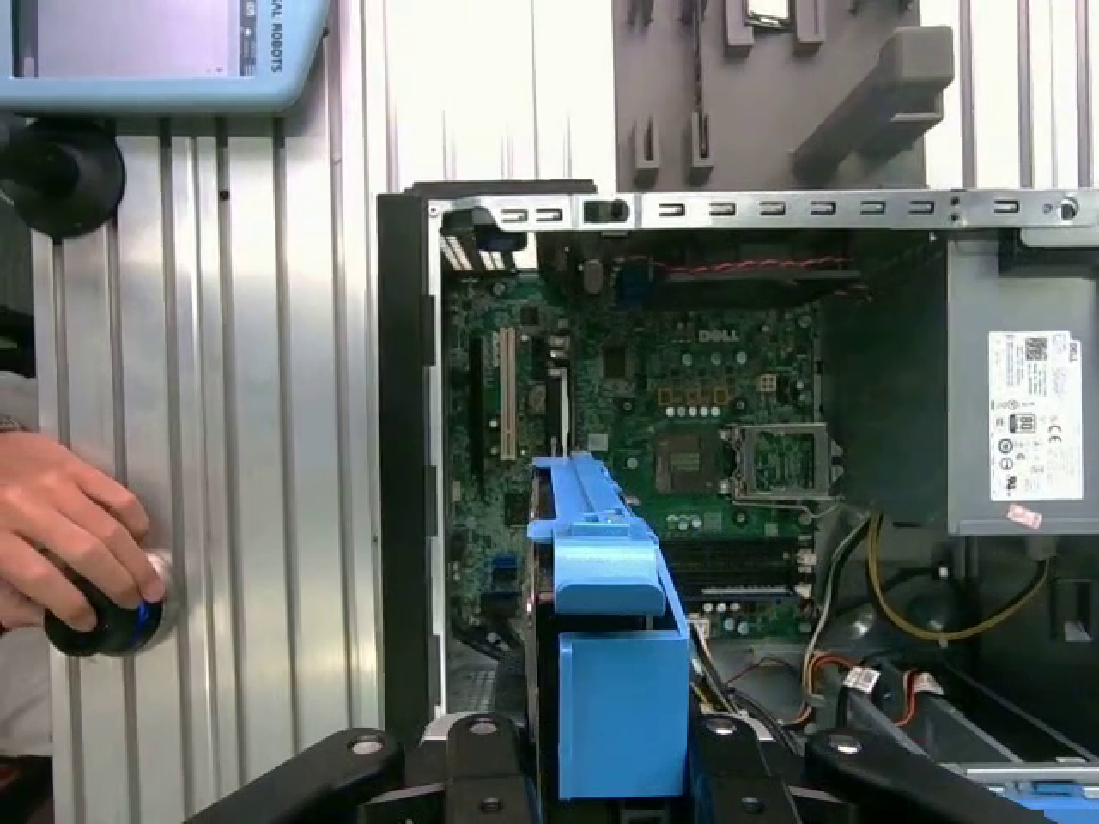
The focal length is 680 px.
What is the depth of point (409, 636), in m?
0.30
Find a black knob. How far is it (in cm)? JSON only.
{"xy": [107, 625], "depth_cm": 42.8}
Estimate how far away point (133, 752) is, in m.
0.48
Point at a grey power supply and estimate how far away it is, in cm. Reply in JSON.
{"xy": [1013, 397], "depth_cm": 31.0}
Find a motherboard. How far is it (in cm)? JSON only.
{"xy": [687, 412], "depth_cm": 44.7}
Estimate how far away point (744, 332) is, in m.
0.45
